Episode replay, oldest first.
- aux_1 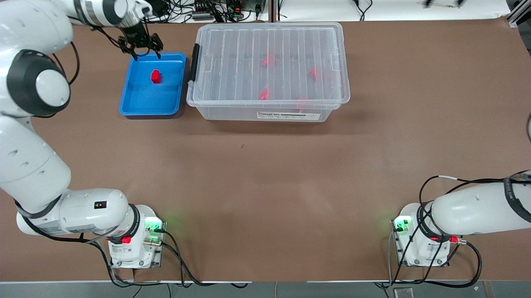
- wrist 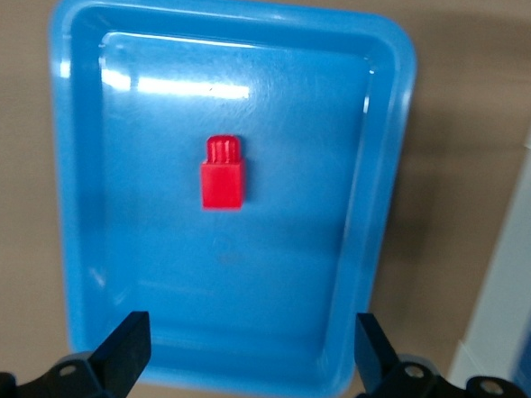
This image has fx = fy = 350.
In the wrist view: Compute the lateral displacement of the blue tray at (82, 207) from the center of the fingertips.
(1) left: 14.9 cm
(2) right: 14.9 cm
1
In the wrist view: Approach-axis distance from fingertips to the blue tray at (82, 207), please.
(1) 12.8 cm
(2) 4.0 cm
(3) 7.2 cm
1
